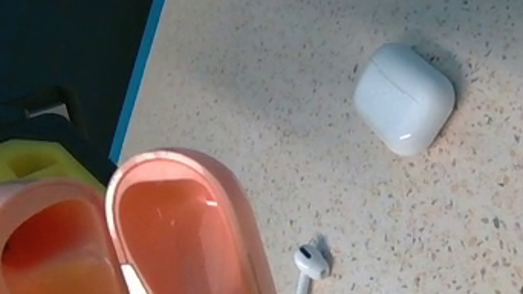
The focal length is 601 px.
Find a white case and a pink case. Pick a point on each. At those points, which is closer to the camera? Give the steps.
White case: at (404, 98), depth ≈ 28.5 cm
Pink case: at (197, 262), depth ≈ 9.8 cm
Compare the depths: 9.8 < 28.5
Closer to the camera: pink case
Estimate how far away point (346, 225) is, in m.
0.333
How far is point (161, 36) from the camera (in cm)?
67.3
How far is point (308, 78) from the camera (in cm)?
39.9
